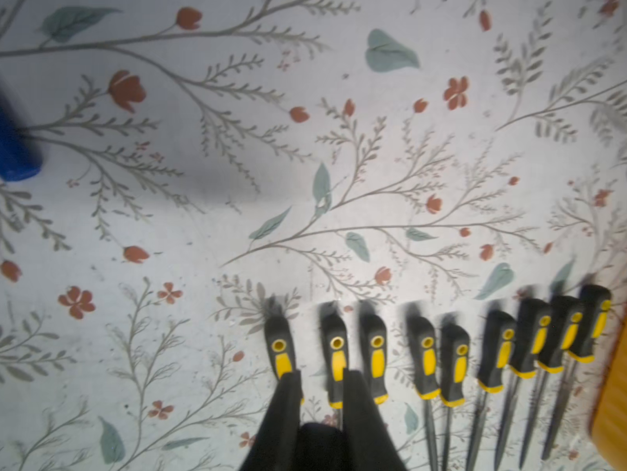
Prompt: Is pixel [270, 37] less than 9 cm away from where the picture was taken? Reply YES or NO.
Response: NO

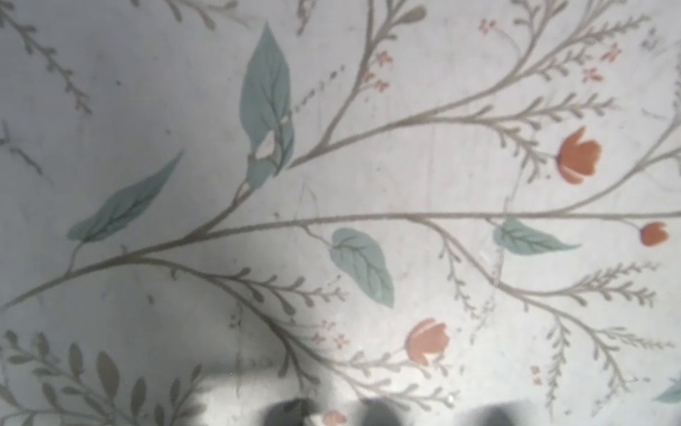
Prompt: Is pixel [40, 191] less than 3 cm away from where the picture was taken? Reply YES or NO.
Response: NO

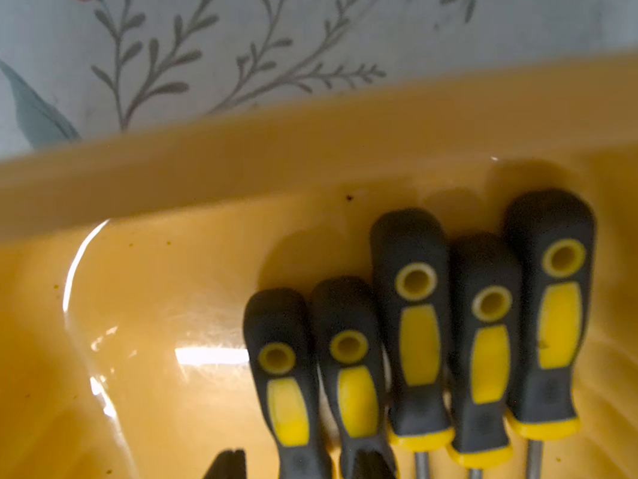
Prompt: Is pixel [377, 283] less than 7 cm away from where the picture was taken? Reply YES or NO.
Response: NO

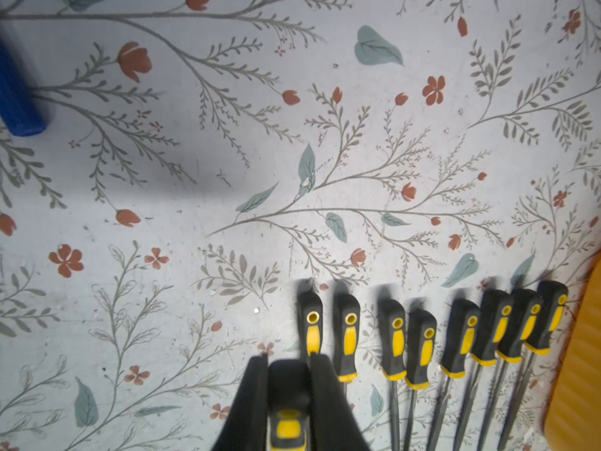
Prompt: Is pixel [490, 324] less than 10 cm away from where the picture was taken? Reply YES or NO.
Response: NO

